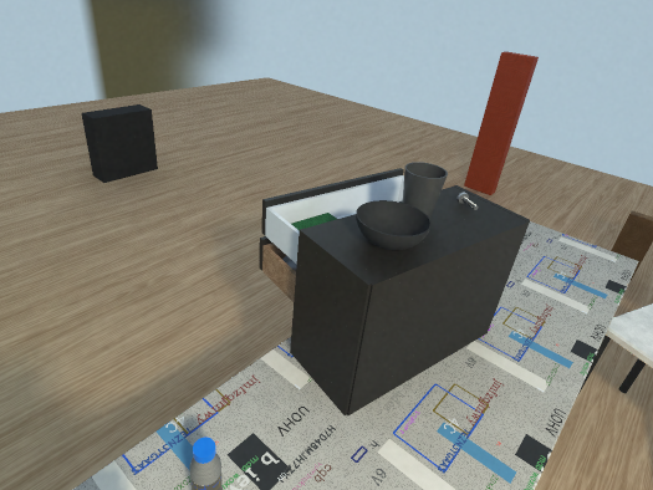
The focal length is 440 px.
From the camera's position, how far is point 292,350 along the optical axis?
92.1cm

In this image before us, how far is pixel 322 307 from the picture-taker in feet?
2.560

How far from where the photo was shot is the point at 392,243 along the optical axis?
2.315 ft

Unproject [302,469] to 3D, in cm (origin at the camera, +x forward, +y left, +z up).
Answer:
(72.1, 3.9, -36.7)

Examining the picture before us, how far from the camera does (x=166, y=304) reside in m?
1.964

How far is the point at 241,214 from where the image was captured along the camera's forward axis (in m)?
2.740

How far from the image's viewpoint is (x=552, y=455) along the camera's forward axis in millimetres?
1526

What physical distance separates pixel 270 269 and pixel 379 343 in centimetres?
31.1

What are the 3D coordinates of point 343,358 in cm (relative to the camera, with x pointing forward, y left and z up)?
(76.7, -3.0, -19.8)

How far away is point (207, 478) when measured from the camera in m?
0.595

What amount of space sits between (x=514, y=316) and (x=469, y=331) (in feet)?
0.678

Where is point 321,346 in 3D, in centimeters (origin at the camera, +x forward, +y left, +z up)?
(81.9, 1.0, -18.9)

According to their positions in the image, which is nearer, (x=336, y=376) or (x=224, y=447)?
(x=224, y=447)

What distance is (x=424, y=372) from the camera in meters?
0.928

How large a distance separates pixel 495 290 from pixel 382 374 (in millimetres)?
325

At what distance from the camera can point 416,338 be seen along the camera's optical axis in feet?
2.740

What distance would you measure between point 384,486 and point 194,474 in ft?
1.002

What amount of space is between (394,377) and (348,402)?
0.370 ft

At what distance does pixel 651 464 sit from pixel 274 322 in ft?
4.712
